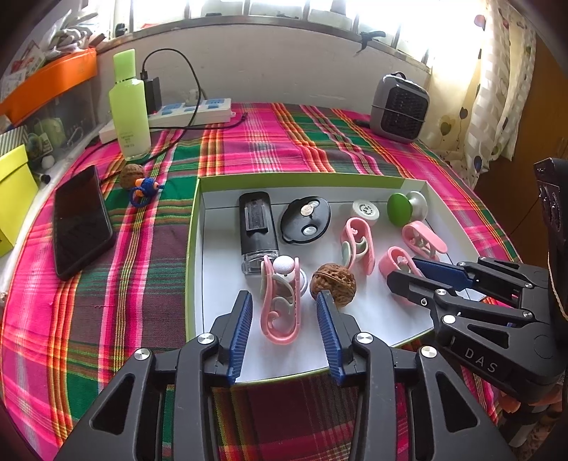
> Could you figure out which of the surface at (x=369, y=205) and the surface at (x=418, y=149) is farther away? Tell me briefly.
My answer is the surface at (x=418, y=149).
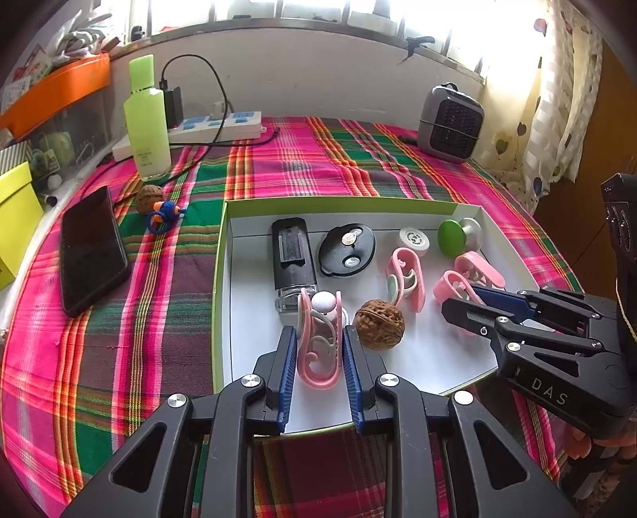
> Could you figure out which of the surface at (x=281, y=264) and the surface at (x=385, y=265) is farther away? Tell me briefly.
My answer is the surface at (x=385, y=265).
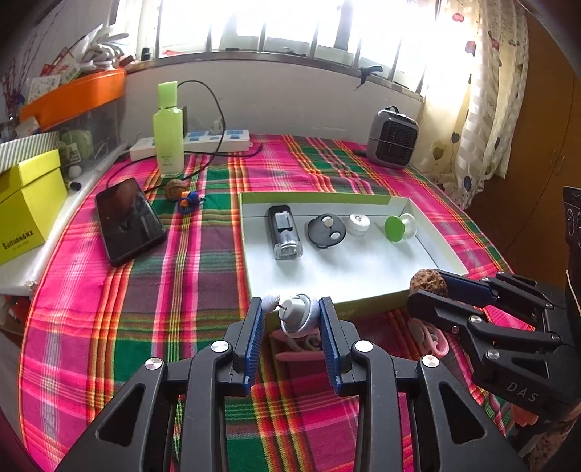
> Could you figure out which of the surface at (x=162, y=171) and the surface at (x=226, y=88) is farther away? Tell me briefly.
My answer is the surface at (x=226, y=88).
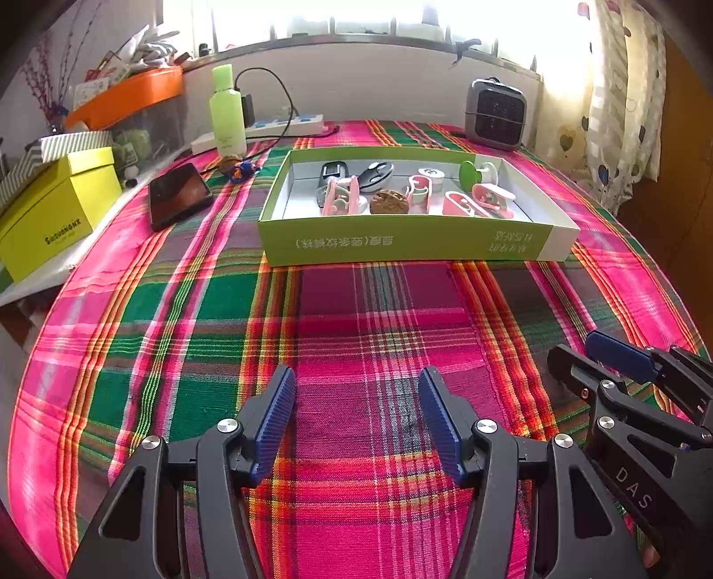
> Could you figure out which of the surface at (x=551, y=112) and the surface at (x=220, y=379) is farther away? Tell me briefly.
My answer is the surface at (x=551, y=112).
